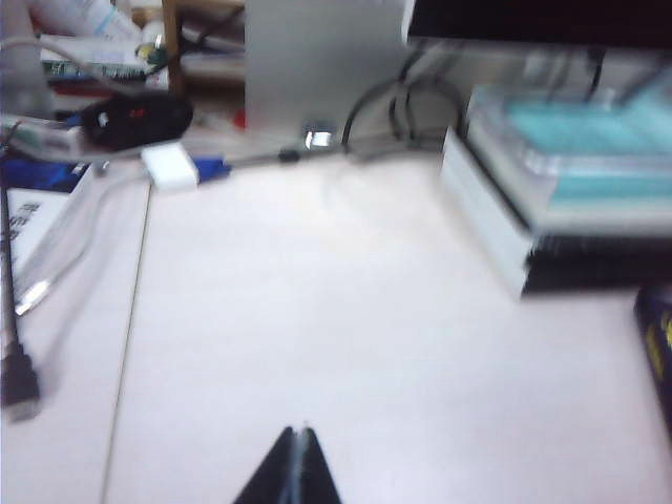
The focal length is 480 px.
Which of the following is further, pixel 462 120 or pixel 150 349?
pixel 462 120

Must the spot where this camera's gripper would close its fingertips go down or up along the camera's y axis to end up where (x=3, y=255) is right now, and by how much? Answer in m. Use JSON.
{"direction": "up", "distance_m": 0.036}

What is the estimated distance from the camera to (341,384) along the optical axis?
0.336m

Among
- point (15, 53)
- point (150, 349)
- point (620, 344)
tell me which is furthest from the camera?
point (15, 53)

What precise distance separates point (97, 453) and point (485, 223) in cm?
37.9

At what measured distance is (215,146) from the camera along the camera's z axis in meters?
0.549

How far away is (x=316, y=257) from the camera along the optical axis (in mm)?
434

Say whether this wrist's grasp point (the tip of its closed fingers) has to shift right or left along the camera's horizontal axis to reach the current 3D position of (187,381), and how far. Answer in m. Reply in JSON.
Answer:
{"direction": "left", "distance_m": 0.097}

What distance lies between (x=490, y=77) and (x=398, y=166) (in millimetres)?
140

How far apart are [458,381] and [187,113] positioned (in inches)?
16.07

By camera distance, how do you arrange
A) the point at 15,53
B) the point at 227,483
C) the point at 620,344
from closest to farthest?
the point at 227,483 < the point at 620,344 < the point at 15,53

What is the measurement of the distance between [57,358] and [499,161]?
41.2cm

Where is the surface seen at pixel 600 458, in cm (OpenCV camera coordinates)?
(17.1, 13.7, 32.1)

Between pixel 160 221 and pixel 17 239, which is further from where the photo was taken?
pixel 160 221

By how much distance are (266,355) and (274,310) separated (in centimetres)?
4.4

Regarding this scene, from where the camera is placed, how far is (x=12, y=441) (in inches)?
10.86

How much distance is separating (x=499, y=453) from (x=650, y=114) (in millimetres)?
437

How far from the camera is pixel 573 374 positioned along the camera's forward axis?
1.221 ft

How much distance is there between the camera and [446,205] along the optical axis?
1.737 feet

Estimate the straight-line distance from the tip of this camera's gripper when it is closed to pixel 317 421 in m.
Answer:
0.229

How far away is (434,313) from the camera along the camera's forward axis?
0.401 meters

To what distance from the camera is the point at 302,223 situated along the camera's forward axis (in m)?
0.469

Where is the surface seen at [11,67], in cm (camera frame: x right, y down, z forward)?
(-33.3, -18.5, 47.4)

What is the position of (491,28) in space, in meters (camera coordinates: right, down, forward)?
(0.113, -0.173, 0.369)

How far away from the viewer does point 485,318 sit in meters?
0.405

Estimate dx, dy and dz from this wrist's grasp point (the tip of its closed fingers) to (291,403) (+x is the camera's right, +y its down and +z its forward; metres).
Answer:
(-0.027, 0.063, 0.225)
